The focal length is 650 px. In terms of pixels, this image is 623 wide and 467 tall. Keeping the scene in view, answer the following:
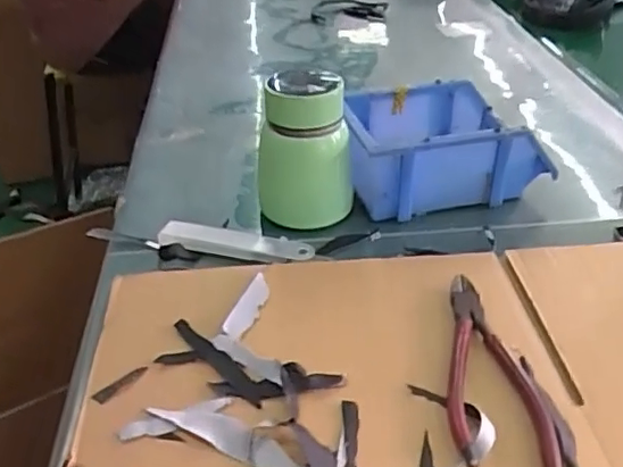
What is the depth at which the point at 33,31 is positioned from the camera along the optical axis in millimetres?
1573

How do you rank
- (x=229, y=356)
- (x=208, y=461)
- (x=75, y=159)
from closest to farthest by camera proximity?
(x=208, y=461), (x=229, y=356), (x=75, y=159)

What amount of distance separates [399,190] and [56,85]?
1307mm

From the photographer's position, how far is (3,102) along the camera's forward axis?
5.935 feet

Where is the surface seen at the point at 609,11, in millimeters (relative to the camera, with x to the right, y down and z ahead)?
(483, -358, 1043)

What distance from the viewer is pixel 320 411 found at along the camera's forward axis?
1.264 feet

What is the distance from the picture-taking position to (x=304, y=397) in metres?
0.39

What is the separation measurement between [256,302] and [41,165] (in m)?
1.62

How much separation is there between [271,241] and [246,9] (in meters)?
0.66

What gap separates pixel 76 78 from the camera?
1.53 metres

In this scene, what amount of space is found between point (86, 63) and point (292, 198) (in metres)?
1.11

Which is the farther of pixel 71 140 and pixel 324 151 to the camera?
pixel 71 140

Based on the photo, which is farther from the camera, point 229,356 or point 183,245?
point 183,245

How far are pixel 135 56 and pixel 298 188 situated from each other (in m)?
1.00

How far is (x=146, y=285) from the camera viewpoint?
1.561 ft

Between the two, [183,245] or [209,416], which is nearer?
[209,416]

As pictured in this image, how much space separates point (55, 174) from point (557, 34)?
4.588 ft

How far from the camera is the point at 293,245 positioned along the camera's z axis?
0.53 meters

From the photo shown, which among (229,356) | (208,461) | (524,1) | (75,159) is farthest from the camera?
(75,159)

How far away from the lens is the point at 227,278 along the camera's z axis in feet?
1.57

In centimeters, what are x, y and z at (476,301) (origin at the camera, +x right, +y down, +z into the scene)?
(11.4, 4.7, 44.6)

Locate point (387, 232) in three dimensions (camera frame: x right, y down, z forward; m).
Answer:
(0.065, -0.001, 0.554)

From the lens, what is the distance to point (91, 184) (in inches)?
78.76
